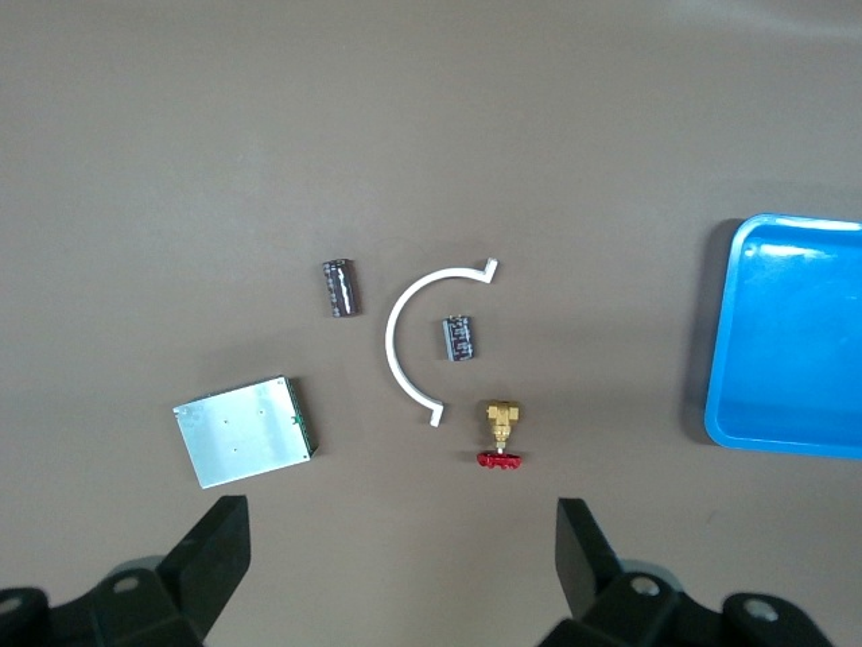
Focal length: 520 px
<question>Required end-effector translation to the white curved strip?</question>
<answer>Right by 3.2 centimeters / up by 8.8 centimeters / forward by 41.8 centimeters</answer>
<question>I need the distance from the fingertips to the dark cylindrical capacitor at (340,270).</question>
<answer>43.7 centimeters</answer>
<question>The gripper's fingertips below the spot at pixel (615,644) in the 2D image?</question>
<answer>No</answer>
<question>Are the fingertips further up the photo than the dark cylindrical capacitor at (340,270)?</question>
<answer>No</answer>
